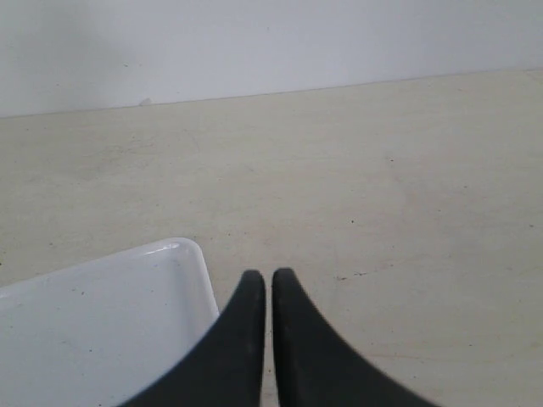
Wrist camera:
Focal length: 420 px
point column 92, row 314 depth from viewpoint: 35 centimetres
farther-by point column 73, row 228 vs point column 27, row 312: 9 centimetres
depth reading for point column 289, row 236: 40 centimetres
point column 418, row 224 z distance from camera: 40 centimetres
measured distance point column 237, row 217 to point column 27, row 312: 20 centimetres
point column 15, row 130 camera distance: 67 centimetres
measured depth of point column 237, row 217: 44 centimetres
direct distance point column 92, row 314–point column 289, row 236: 18 centimetres
